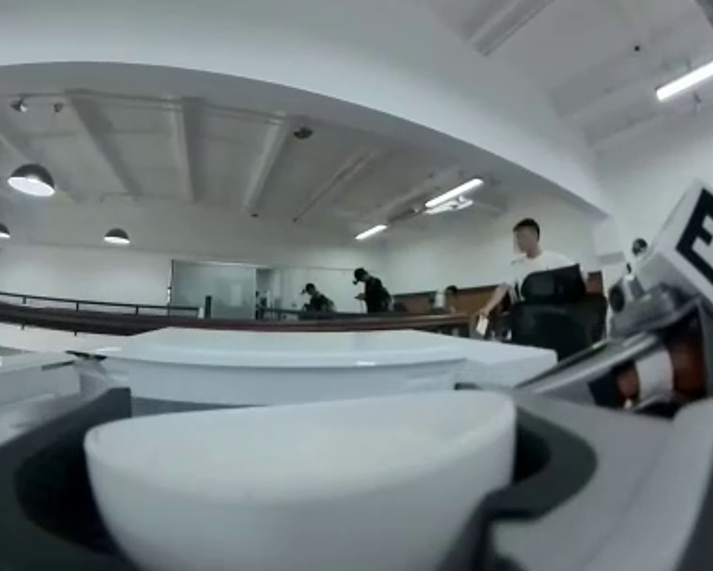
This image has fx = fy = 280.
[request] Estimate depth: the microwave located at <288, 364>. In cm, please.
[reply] 22.4 centimetres
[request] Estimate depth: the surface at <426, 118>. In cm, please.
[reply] 164.8 centimetres
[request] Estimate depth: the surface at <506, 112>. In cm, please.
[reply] 221.9 centimetres
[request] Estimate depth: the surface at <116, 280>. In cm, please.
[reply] 406.8 centimetres
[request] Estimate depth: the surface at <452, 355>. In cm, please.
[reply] 27.5 centimetres
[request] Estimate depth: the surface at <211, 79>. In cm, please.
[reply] 103.0 centimetres
